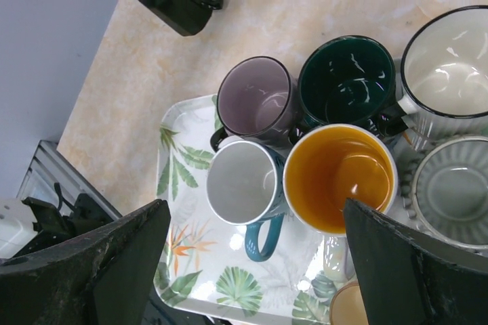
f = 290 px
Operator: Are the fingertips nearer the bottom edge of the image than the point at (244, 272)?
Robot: no
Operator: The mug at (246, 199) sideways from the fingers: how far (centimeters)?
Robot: left: 1.4 cm
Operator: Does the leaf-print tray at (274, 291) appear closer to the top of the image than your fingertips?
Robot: no
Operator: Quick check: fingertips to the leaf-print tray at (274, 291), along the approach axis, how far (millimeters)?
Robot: around 34 mm
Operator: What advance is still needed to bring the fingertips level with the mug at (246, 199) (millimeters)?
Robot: around 91 mm
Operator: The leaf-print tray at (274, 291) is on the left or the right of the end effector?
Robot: right
